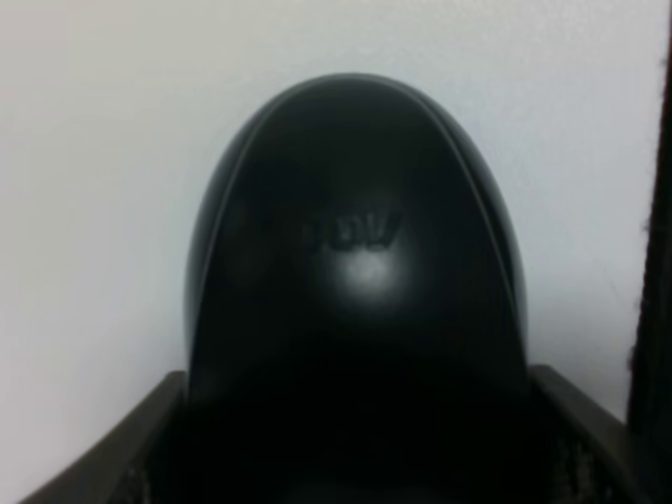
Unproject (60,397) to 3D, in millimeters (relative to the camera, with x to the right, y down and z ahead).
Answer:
(-55, 28, 128)

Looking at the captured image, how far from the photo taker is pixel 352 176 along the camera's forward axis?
0.308ft

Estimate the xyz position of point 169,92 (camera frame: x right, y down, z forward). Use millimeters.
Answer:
(-28, -28, 109)

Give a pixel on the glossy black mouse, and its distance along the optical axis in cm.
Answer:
(352, 272), 9.3 cm

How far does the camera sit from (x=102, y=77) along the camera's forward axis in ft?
0.355

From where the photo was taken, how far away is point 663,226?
0.380 feet

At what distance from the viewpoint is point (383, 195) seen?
0.094m

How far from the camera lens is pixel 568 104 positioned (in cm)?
10.9

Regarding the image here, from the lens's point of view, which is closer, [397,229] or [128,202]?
[397,229]

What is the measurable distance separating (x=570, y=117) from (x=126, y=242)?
0.082 m

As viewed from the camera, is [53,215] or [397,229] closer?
[397,229]

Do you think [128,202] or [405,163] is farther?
[128,202]

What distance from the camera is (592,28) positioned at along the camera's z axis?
10.5cm

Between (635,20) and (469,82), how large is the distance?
1.11 inches

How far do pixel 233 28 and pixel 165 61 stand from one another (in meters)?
0.013

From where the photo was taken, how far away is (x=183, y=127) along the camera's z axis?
11.0cm

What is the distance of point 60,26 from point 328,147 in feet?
0.165

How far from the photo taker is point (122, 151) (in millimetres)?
112
